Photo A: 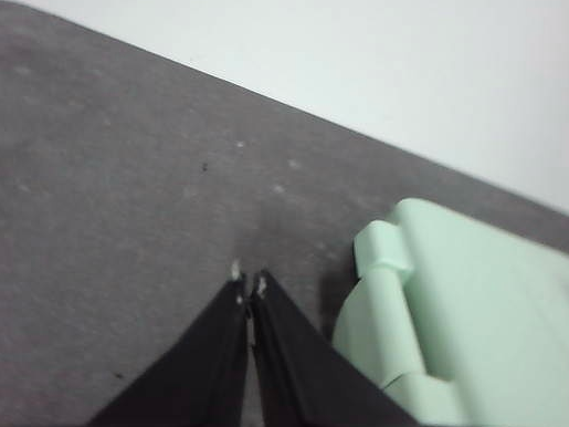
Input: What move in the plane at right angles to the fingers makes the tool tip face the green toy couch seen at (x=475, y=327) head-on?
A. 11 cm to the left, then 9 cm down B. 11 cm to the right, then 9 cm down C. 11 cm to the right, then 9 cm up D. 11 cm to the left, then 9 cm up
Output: B.
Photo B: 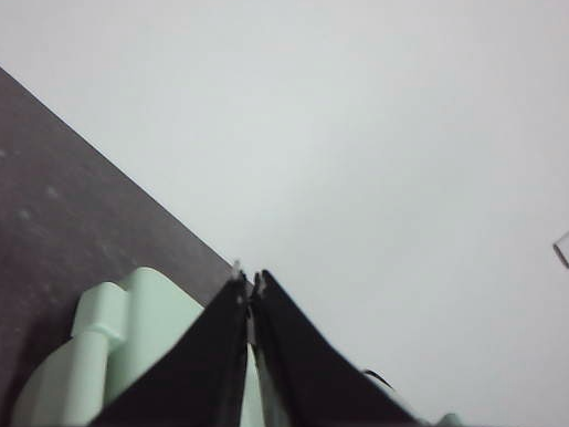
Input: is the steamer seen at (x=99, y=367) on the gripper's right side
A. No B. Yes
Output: A.
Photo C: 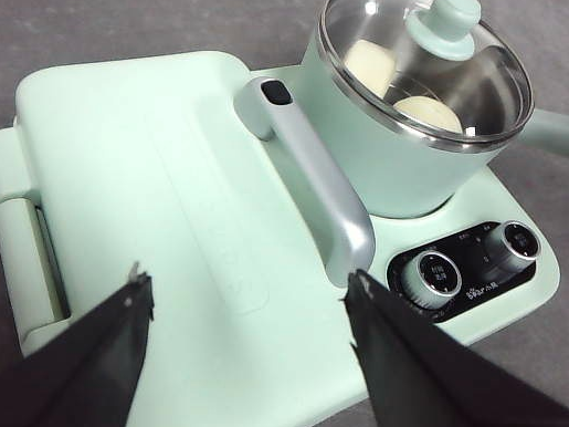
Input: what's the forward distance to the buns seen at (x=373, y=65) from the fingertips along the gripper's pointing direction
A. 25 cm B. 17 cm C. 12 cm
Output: A.
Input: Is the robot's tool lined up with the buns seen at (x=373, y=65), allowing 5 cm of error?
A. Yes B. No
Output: B.
